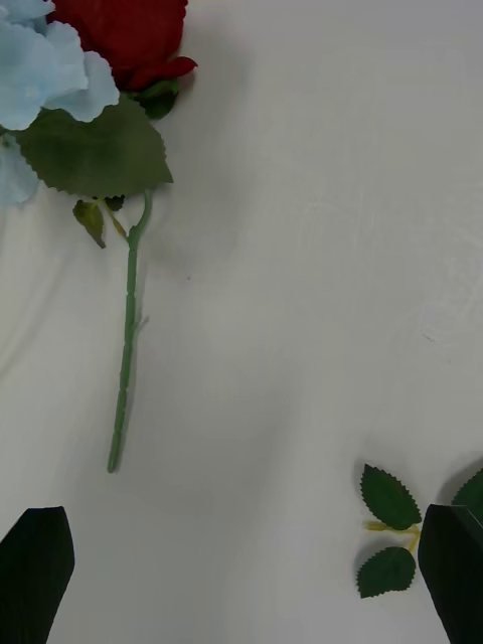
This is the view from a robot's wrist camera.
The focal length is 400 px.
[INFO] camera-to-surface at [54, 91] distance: 166 mm
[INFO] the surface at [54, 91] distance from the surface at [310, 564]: 296 mm
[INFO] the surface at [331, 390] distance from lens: 239 mm
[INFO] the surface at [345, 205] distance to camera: 228 mm
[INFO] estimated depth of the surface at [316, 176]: 231 mm
